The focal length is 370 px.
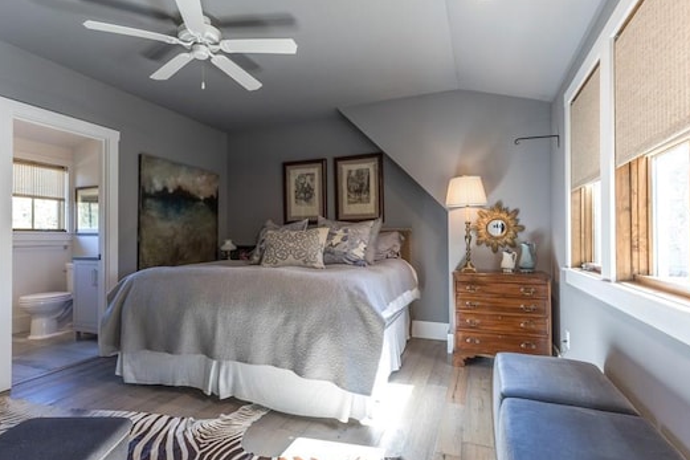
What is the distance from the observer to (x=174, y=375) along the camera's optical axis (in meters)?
2.50

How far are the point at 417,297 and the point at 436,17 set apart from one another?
2467mm

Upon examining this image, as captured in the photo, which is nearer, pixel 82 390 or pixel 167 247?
pixel 82 390

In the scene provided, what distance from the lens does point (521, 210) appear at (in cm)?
339

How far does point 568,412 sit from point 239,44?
7.82 ft

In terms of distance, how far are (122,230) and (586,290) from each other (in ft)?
12.5

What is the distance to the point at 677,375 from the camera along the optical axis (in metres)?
1.23

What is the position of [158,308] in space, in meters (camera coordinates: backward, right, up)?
(-2.46, -1.29, -0.54)

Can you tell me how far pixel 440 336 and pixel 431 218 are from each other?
1.24 metres

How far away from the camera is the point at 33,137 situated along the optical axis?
14.3 ft

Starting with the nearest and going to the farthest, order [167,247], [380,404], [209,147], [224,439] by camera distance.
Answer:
[224,439]
[380,404]
[167,247]
[209,147]

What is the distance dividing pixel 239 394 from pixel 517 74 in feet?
10.2

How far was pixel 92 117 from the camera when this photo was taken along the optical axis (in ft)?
10.5

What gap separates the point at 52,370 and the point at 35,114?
2.03 metres

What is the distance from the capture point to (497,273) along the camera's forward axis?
3.05 m

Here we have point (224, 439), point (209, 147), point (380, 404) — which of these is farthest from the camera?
point (209, 147)

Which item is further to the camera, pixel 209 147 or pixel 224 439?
pixel 209 147

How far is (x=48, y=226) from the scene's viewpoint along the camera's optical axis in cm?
465

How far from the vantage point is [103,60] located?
2.92 meters

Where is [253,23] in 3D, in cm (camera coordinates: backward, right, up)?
(-249, -61, 136)

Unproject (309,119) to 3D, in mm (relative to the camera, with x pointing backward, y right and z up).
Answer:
(-4461, -437, 1302)

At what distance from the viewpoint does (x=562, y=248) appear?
2.96m

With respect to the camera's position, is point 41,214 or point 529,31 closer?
point 529,31
